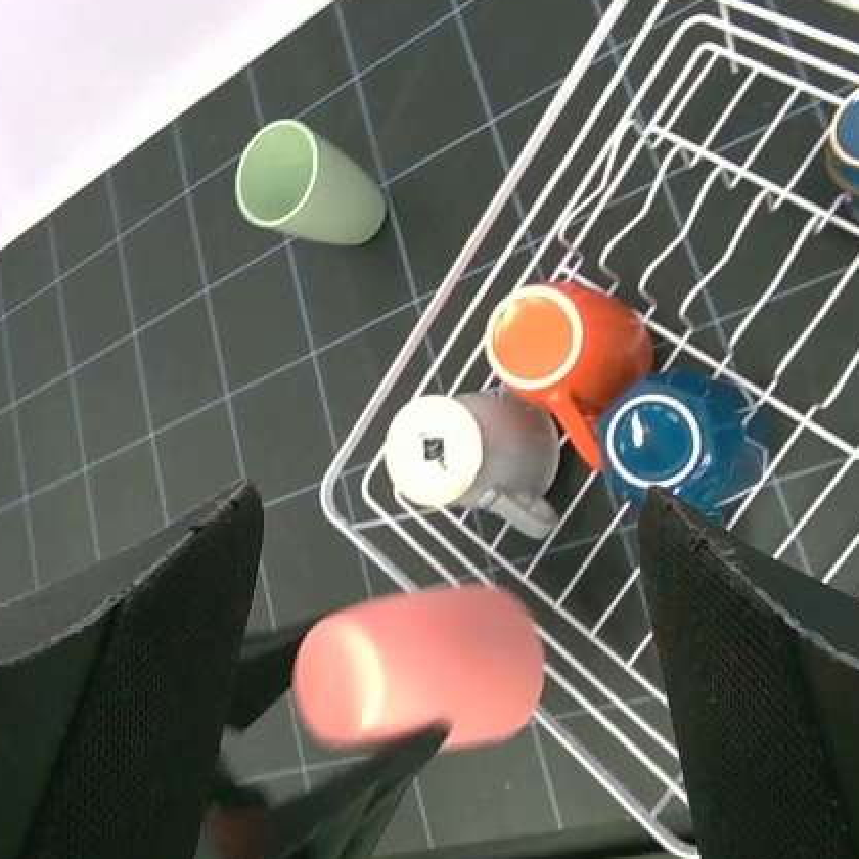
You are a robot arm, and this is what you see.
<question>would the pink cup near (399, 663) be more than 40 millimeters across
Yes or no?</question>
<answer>yes</answer>
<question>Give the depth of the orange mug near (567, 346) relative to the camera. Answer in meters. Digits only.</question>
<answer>0.434</answer>
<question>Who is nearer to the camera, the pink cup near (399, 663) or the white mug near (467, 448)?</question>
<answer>pink cup</answer>
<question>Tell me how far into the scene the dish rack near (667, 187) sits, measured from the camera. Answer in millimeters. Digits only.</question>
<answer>549</answer>
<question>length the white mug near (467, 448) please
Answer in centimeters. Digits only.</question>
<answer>11.4</answer>
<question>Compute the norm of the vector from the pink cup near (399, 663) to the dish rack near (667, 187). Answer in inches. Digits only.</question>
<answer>14.6</answer>
